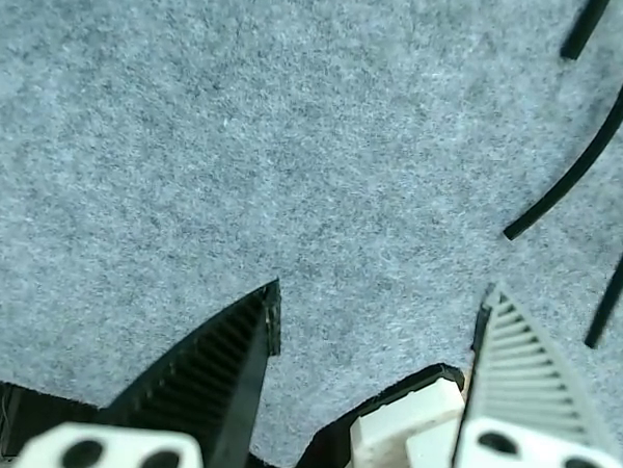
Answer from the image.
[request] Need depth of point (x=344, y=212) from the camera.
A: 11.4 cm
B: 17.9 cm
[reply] B
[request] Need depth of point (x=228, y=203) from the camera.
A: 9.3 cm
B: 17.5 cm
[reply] B
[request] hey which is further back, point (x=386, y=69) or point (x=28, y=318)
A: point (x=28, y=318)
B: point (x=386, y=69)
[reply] A
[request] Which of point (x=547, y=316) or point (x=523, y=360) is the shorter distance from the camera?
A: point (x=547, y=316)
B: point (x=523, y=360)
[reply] B
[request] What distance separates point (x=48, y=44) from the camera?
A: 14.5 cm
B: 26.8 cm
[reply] A
